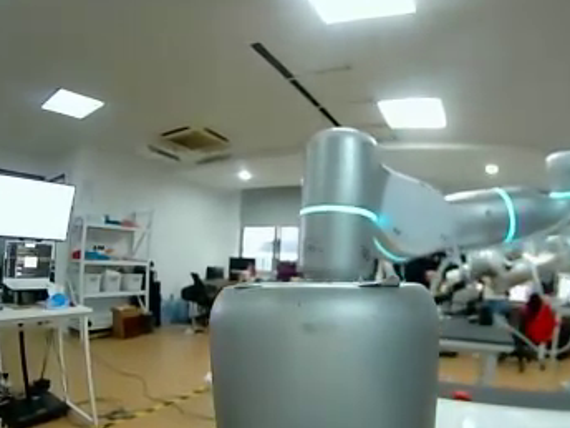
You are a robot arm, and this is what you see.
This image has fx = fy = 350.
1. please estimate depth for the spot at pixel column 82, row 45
Estimated at 225.3 centimetres.
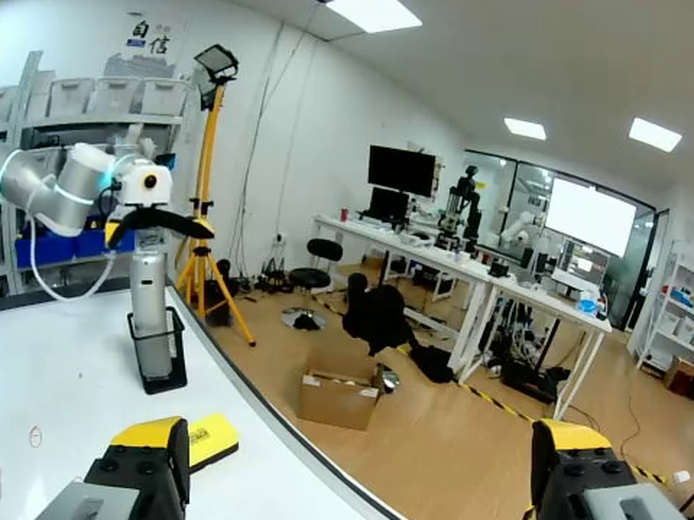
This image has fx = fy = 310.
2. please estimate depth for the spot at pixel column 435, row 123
Estimated at 453.0 centimetres.
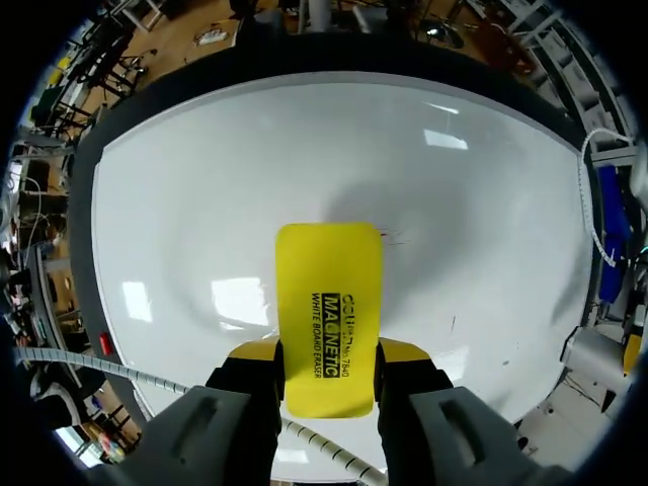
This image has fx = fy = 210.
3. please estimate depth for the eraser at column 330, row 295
Estimated at 8.8 centimetres.
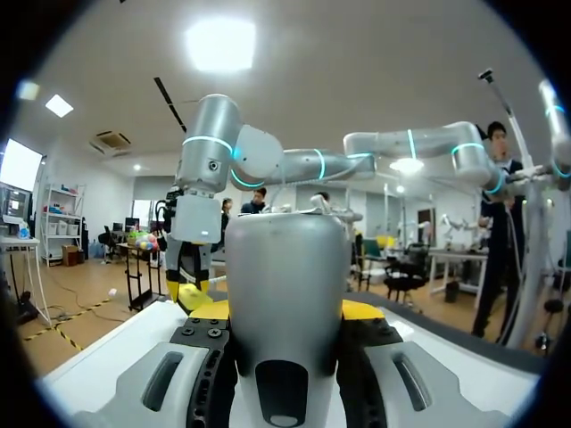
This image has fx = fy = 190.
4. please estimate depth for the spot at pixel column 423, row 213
Estimated at 456.5 centimetres.
